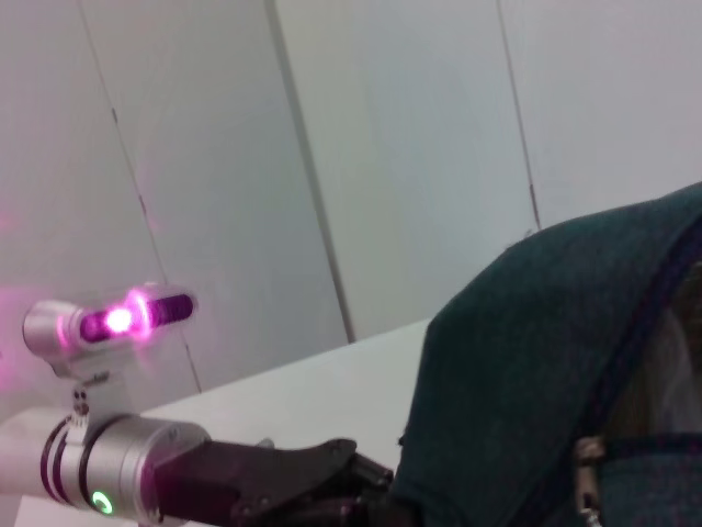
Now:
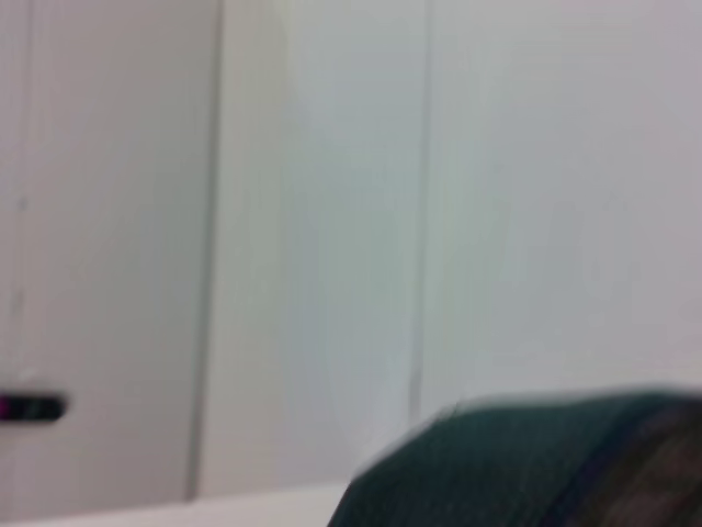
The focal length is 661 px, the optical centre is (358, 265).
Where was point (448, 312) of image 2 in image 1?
[559, 102]
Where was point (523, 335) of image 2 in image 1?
[646, 107]
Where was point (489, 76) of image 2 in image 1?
out of view
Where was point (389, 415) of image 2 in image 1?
[518, 221]
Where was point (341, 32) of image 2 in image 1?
out of view
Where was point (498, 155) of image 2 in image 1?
out of view
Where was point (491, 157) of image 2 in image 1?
out of view
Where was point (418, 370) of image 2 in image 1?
[538, 171]
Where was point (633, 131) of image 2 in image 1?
out of view
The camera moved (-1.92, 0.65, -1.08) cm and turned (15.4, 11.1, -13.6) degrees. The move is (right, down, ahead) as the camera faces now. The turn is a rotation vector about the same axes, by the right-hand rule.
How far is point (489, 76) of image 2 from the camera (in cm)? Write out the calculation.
Same point in image 1: out of view, so can't triangulate
Estimated depth ~ 65.5 cm
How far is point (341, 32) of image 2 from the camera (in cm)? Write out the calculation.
Same point in image 1: out of view, so can't triangulate
Estimated depth ~ 83.0 cm
